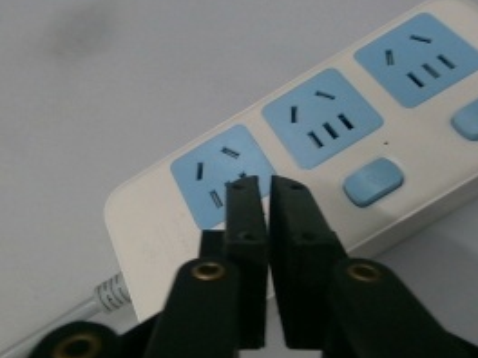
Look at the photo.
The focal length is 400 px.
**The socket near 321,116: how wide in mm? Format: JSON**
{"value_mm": 33}

